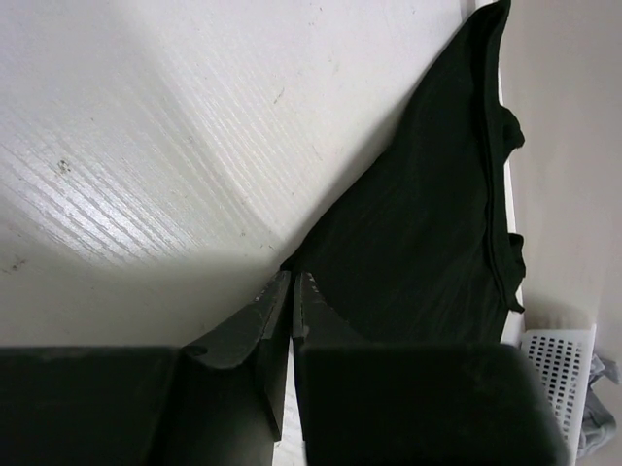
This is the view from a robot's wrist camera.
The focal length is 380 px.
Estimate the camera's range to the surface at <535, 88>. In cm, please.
39.6 centimetres
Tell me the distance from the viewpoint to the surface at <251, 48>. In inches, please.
5.0 inches
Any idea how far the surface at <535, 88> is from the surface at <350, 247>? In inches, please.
13.7 inches
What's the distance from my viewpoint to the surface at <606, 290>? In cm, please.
58.8 centimetres
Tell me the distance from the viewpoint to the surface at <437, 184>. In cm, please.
26.4 centimetres
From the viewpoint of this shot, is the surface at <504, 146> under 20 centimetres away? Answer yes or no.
no
